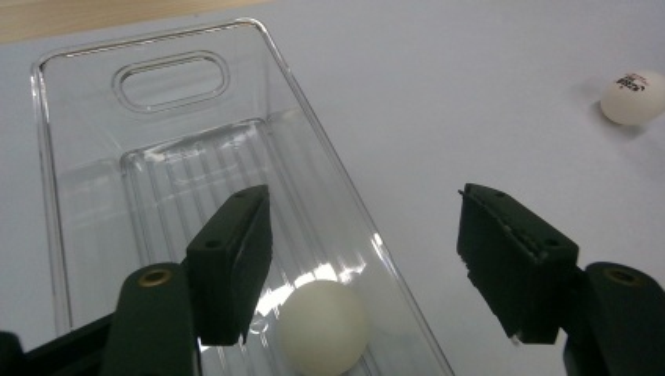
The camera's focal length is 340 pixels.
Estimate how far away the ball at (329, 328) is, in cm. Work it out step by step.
Actual size ≈ 4.4 cm
Endpoints: (276, 328), (369, 328)
Size in the image = 369 − 276 = 93 px
Depth = focal length × actual size / size in the image = 340 × 4.4 / 93 = 16.1 cm
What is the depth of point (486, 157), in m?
0.238
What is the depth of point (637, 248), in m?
0.218
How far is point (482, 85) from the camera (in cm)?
27.0
